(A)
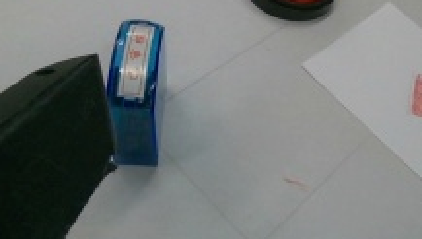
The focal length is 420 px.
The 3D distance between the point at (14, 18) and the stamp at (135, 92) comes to 0.12 meters.
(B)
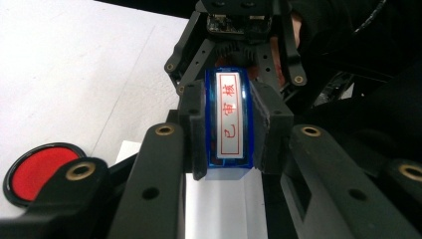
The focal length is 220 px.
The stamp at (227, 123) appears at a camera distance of 0.11 meters.
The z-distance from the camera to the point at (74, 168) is 0.06 meters.
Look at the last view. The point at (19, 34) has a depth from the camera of 0.35 meters.
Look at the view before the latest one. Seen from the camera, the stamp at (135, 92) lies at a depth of 0.18 meters.
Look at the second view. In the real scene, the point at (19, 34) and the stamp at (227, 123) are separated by 0.43 meters, point to point.
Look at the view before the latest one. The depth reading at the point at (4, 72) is 0.24 meters.
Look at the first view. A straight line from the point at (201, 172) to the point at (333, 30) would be 0.14 meters long.
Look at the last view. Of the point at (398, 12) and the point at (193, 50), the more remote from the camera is the point at (398, 12).
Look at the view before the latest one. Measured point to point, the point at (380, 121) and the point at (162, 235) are 0.14 meters apart.
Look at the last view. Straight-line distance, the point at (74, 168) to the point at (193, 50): 0.14 meters.
